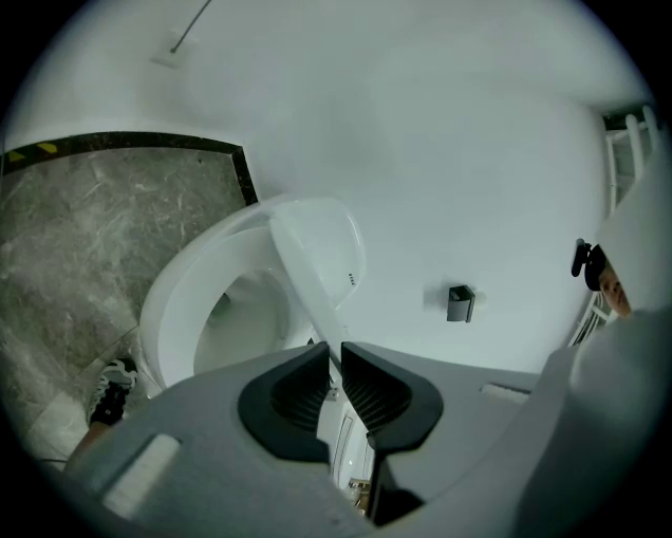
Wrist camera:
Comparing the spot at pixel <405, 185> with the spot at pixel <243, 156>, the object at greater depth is the spot at pixel <243, 156>.
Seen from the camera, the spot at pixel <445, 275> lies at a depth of 704 mm.
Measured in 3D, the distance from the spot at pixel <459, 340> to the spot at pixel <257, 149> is 1633 mm.
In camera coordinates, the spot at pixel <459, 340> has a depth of 796 mm.
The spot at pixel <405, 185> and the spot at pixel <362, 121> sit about 356 mm from each other.
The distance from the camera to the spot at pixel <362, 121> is 555 mm.
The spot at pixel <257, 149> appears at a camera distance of 709 mm.
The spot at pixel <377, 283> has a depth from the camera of 808 mm.
